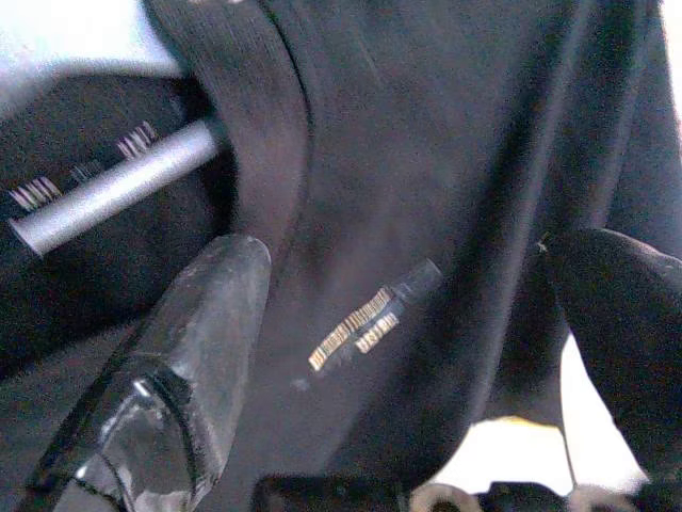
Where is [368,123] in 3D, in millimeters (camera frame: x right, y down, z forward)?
(9, -40, 135)

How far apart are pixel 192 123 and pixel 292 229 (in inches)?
1.79

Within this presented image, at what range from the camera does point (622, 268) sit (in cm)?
7.9

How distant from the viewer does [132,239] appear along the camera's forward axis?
0.11 m

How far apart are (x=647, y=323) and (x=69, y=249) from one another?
12.1 cm

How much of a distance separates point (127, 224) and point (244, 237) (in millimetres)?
35

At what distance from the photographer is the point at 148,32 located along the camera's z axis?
91 mm

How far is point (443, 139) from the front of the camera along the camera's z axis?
163 mm

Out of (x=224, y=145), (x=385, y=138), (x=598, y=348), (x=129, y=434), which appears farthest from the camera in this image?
(x=385, y=138)

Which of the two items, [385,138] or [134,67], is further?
[385,138]

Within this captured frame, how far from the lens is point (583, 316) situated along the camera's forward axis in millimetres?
85

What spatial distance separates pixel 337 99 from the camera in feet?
0.39

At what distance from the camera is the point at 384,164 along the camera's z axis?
0.15 m

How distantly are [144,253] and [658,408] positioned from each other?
0.366 ft

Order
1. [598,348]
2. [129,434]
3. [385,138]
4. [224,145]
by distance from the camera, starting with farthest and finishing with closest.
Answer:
[385,138], [224,145], [598,348], [129,434]

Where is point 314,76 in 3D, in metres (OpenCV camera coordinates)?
(-0.007, -0.045, 0.110)

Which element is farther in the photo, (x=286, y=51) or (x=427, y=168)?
(x=427, y=168)

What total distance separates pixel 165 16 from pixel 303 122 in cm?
3.9

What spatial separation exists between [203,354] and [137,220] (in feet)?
0.19

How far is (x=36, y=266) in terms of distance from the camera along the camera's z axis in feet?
0.33

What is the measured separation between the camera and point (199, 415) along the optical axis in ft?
0.20

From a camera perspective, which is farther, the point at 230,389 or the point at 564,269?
the point at 564,269

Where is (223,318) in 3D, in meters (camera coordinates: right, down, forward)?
(-0.019, 0.011, 0.070)
